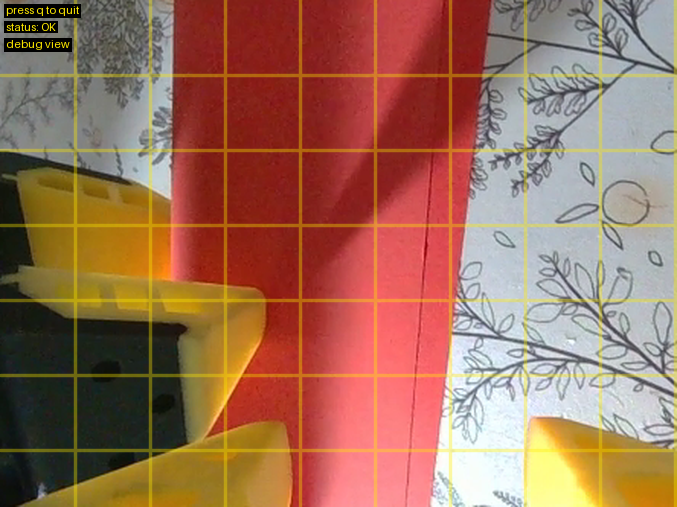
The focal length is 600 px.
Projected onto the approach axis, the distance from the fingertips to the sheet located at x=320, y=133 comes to 80 mm.
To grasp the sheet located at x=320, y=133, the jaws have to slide left.
